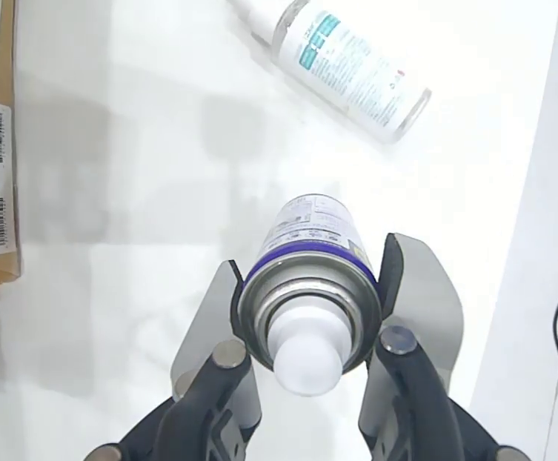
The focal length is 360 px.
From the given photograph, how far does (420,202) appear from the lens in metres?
0.248

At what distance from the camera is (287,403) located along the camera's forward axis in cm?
28.0

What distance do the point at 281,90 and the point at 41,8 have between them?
0.572 feet

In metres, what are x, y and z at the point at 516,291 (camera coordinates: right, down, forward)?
(0.564, 0.151, 0.781)

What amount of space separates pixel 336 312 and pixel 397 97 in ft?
0.511

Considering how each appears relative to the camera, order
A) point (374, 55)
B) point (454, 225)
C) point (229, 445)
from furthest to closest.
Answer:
point (454, 225) → point (374, 55) → point (229, 445)

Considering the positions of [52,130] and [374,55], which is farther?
[52,130]

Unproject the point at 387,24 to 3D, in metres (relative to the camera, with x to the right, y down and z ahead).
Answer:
(0.073, -0.138, 0.236)

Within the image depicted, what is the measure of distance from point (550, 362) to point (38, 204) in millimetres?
1042

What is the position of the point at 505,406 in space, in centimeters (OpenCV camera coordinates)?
(56.3, 44.8, 81.2)

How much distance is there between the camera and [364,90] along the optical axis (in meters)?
0.205

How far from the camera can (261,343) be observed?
10.4 centimetres

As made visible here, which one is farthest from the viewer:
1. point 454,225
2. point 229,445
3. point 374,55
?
point 454,225

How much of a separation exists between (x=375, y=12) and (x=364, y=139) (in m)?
0.085

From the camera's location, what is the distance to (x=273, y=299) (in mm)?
98

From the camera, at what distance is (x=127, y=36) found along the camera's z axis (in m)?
0.258

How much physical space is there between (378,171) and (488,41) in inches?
4.61

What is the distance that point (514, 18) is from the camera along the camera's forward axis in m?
0.225

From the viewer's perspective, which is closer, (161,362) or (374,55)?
(374,55)

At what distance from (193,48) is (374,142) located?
0.138 m

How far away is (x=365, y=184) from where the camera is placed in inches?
9.90

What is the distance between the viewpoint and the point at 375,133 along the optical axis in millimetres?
223
